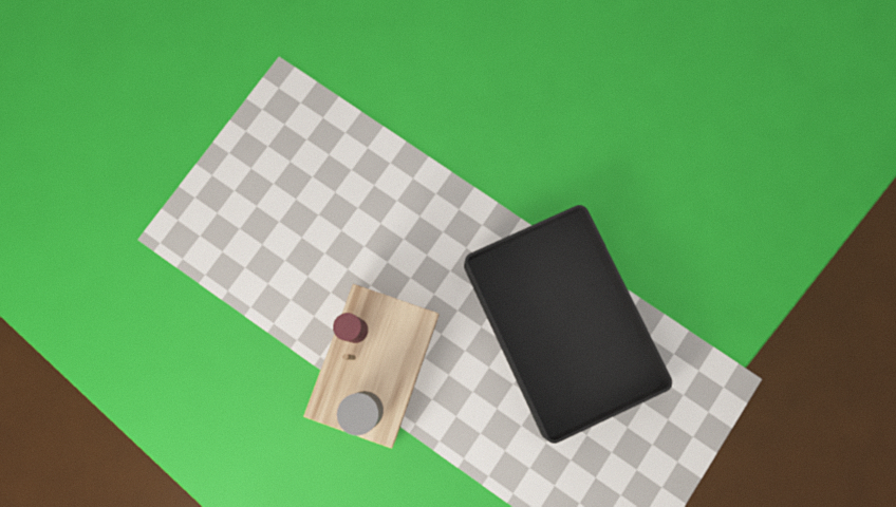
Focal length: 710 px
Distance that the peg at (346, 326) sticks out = 0.054 m
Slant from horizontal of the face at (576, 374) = 0°
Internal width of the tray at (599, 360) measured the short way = 0.111 m
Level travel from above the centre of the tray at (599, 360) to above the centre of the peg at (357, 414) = 0.184 m
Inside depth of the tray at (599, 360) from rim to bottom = 0.025 m
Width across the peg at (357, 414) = 0.031 m
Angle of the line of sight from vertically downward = 9°
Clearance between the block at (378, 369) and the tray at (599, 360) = 0.037 m
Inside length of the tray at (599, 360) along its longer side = 0.167 m
